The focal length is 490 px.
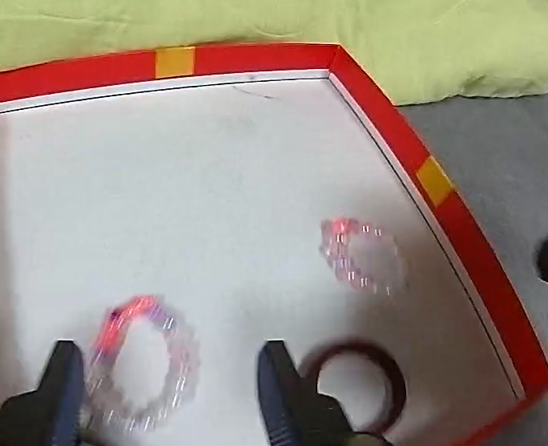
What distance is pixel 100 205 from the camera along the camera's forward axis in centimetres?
24.0

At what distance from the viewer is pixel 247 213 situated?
25.9 cm

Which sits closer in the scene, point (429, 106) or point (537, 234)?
point (537, 234)

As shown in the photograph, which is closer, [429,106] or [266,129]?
[266,129]

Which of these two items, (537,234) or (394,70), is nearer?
(537,234)

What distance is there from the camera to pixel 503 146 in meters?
0.396

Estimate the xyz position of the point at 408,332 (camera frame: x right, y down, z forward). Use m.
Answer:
(0.071, 0.055, 0.242)

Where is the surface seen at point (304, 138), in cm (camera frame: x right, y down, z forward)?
(2.0, -5.3, 30.6)

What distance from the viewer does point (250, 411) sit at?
0.198m

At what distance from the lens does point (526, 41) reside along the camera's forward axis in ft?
1.321

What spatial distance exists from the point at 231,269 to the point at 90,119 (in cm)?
12.7

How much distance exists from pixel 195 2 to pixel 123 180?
0.125 meters

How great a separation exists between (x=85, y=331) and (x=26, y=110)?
15.1 cm

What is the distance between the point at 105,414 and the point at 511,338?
0.207 metres

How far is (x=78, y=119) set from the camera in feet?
0.886

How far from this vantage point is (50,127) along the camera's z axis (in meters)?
0.262

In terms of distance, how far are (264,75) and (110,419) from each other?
0.798 feet

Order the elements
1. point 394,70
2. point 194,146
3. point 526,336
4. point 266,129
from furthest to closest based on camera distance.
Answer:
point 394,70
point 266,129
point 194,146
point 526,336

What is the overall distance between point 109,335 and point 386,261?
150mm

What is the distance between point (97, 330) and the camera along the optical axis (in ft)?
0.657

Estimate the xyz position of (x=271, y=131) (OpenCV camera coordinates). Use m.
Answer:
(-0.001, -0.057, 0.302)

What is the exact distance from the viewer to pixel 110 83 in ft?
0.928

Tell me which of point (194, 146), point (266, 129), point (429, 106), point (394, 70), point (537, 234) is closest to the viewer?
point (194, 146)
